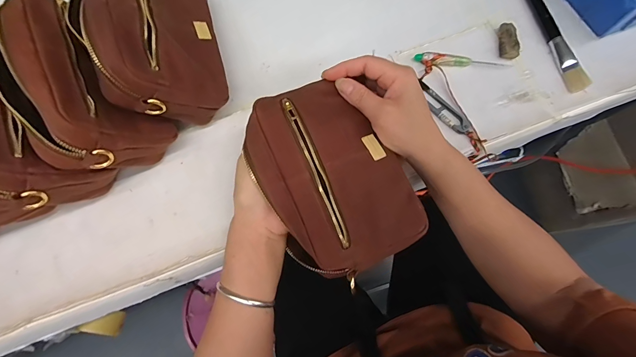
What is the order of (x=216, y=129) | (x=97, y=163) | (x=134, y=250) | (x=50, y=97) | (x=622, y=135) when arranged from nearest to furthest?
(x=50, y=97)
(x=97, y=163)
(x=134, y=250)
(x=216, y=129)
(x=622, y=135)

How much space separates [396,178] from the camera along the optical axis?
11.90 inches

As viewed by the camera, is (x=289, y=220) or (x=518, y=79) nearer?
(x=289, y=220)

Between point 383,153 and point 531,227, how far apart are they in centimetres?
17.8

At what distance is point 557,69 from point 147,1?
1.605 feet

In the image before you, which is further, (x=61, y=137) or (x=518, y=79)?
(x=518, y=79)

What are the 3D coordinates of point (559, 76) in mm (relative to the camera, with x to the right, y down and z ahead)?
(306, -128, 403)

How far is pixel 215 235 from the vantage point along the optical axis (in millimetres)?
347

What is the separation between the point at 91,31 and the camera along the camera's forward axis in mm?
283

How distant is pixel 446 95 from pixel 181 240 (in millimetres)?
358

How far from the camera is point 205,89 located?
0.341 m

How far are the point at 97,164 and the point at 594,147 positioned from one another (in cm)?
109.3

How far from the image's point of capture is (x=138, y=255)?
34.7 cm

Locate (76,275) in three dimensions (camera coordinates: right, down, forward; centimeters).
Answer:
(-26.4, 10.6, 34.8)

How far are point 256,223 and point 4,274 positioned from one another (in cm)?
29.5

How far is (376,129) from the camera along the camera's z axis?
1.031 feet

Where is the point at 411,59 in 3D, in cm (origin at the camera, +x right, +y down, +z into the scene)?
(12.0, -15.4, 41.1)

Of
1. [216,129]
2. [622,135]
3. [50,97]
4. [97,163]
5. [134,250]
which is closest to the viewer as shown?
[50,97]

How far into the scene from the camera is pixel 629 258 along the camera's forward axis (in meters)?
0.652

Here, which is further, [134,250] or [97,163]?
[134,250]

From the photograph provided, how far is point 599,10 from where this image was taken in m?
0.408

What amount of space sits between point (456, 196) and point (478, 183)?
0.024 metres

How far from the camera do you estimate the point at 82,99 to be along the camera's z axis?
29.5 centimetres
